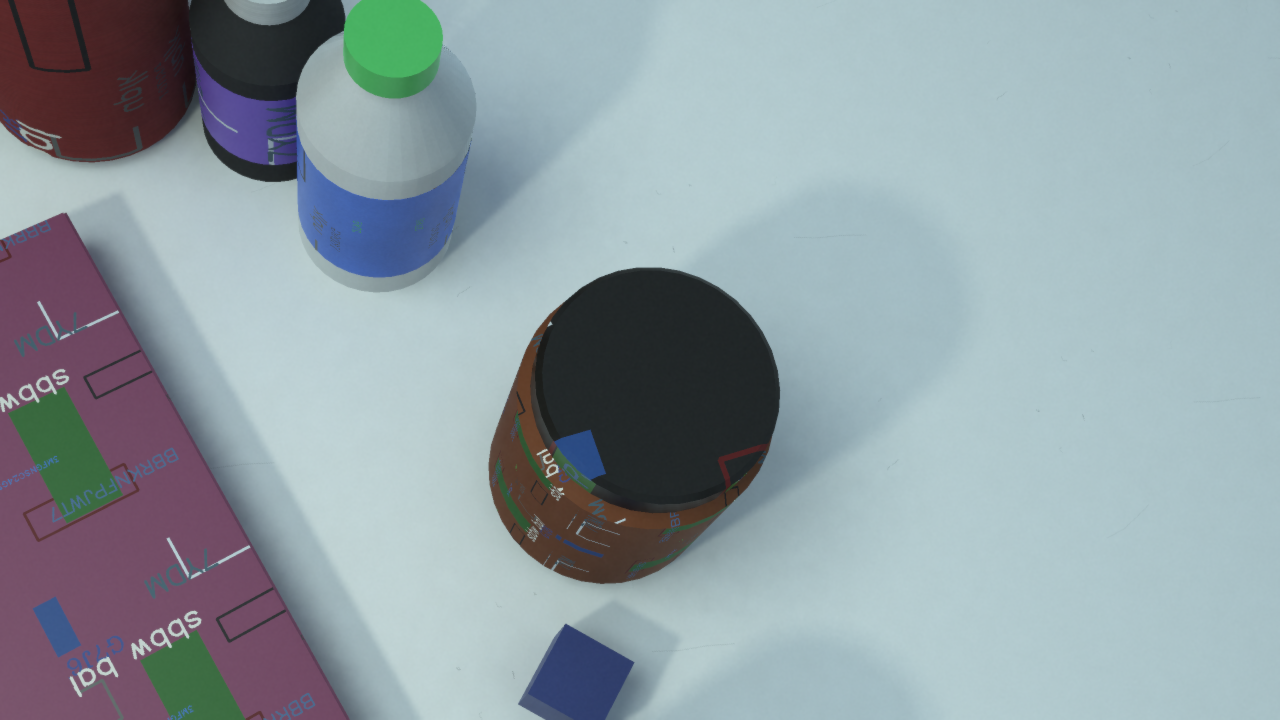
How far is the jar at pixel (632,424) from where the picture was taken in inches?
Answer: ~18.9 inches
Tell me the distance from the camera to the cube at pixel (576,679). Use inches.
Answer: ~21.0 inches
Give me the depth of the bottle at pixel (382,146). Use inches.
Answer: ~19.6 inches
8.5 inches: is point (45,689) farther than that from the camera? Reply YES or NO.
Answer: YES
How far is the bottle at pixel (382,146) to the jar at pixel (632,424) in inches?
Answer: ~4.7 inches
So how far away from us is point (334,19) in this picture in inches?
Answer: ~21.3 inches
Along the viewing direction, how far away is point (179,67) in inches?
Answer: ~22.4 inches
